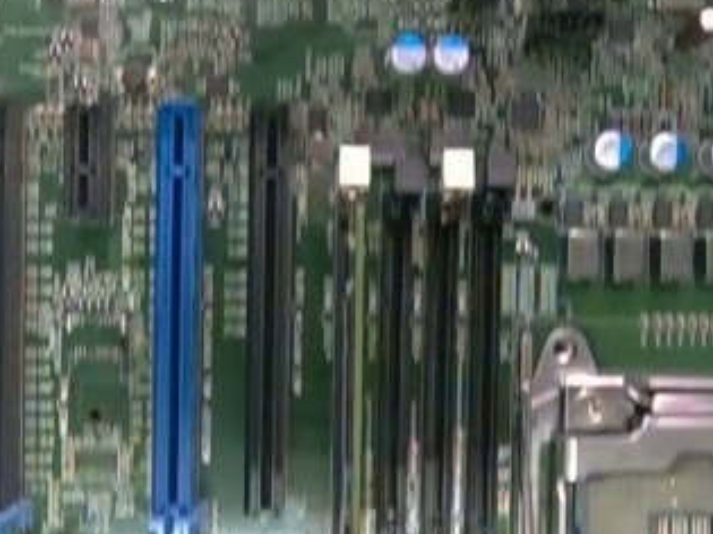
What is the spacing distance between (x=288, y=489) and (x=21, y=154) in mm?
98

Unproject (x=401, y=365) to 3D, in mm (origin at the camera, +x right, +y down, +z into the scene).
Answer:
(10, 22, 204)

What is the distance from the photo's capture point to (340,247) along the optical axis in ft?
0.666

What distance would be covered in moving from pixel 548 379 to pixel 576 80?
69 mm

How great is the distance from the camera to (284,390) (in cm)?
20.3

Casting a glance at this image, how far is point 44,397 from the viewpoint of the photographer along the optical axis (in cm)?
20.3

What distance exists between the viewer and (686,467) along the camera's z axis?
0.672 ft

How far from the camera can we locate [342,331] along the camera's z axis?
0.204 m

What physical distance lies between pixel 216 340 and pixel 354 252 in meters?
0.037

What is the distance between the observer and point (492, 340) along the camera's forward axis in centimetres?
20.5

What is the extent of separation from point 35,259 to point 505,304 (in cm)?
10.8

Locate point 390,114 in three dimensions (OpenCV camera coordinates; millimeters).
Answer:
(8, -35, 204)

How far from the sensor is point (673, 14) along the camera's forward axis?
0.207m

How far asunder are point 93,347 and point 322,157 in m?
0.068

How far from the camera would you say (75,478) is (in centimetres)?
20.3

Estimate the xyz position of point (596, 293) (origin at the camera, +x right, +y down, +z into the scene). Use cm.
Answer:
(5.5, 0.6, 20.7)

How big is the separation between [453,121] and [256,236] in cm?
5.2

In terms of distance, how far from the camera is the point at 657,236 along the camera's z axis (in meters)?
0.205
